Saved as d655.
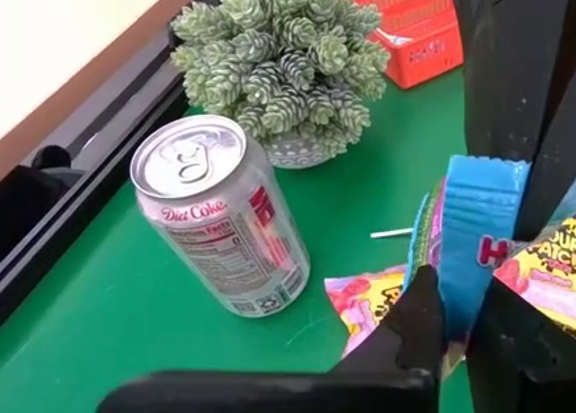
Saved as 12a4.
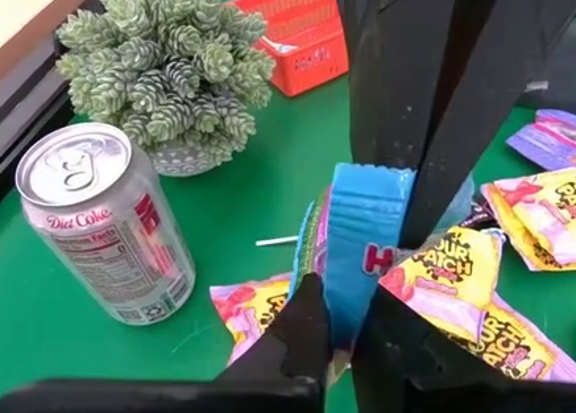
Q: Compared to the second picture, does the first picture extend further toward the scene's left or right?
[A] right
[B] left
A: B
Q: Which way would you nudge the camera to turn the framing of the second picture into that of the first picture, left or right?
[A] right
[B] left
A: B
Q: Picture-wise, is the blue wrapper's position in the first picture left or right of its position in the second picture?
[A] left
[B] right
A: B
